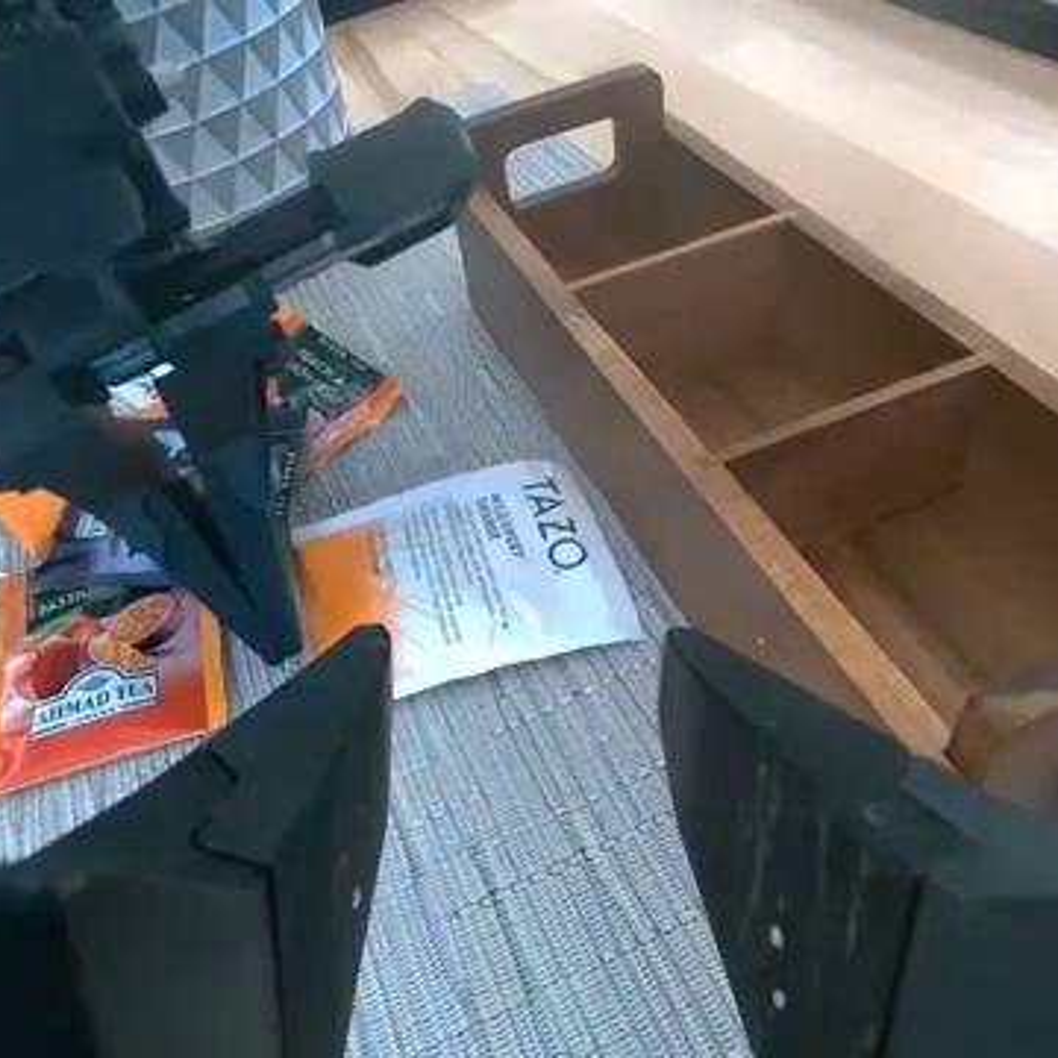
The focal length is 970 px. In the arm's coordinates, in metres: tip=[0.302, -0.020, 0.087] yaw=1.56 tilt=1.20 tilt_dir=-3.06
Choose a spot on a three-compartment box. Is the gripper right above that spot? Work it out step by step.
Three-compartment box: at (889, 442)
Spot straight below the gripper: (612, 999)
Offset right in the image ≈ 0.071 m
Offset up in the image ≈ 0.090 m
Image right, in the arm's axes = (cos(yaw), sin(yaw)) = (cos(1.56), sin(1.56)) = (0.011, 1.000)
Image up, in the arm's axes = (-sin(yaw), cos(yaw)) = (-1.000, 0.011)
Move = offset right * image right + offset up * image up = 0.071 * (0.011, 1.000) + 0.090 * (-1.000, 0.011) = (-0.089, 0.072) m
Goal = tip + move = (0.302, -0.020) + (-0.089, 0.072) = (0.213, 0.052) m
Distance to move = sqrt((-0.089)^2 + 0.072^2) = 0.114 m
Lined up (within 0.02 m)? 0.114 >= 0.02, so no
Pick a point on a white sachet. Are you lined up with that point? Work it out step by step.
White sachet: at (477, 559)
Spot straight below the gripper: (612, 999)
Offset right in the image ≈ -0.021 m
Offset up in the image ≈ 0.111 m
Image right, in the arm's axes = (cos(yaw), sin(yaw)) = (cos(1.56), sin(1.56)) = (0.011, 1.000)
Image up, in the arm's axes = (-sin(yaw), cos(yaw)) = (-1.000, 0.011)
Move = offset right * image right + offset up * image up = -0.021 * (0.011, 1.000) + 0.111 * (-1.000, 0.011) = (-0.111, -0.020) m
Goal = tip + move = (0.302, -0.020) + (-0.111, -0.020) = (0.191, -0.040) m
Distance to move = sqrt((-0.111)^2 + (-0.020)^2) = 0.113 m
Lined up (within 0.02 m)? 0.113 >= 0.02, so no
